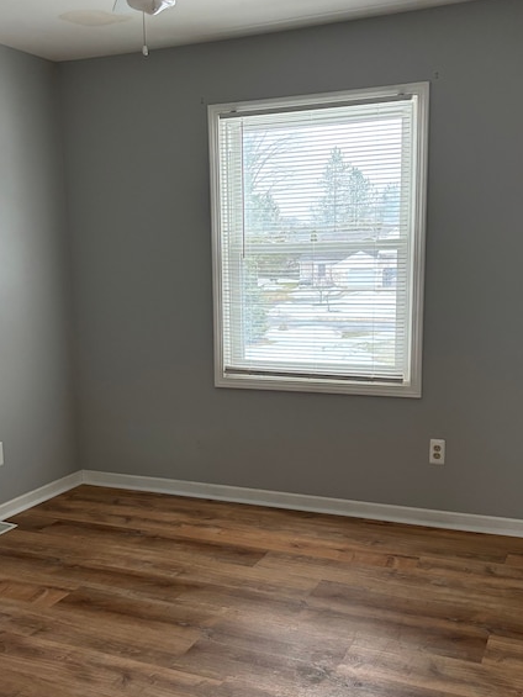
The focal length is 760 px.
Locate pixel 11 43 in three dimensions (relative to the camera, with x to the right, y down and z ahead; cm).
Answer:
(-132, -161, 408)

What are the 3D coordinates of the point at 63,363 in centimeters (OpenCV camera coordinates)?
(-121, 9, 461)

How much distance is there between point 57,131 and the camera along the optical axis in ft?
14.9

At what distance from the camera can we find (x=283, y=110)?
4028 millimetres

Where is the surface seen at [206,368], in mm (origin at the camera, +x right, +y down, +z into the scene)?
(-315, 115, 4362)

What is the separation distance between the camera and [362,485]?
13.4 feet

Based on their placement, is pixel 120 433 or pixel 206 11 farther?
pixel 120 433

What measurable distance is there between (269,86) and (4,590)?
9.14 feet

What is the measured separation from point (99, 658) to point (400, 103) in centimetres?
286

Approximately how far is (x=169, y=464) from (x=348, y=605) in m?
1.76

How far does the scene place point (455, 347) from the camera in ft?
12.5

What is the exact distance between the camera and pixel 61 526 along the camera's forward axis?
13.0 feet

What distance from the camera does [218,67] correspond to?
4.15 m

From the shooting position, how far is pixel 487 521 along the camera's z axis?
12.6 ft

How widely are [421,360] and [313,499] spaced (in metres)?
0.97

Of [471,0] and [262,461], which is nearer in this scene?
[471,0]

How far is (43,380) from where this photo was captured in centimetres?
444

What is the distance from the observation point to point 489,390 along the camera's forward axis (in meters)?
3.77

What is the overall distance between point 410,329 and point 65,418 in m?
2.15

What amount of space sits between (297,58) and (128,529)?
8.42 ft
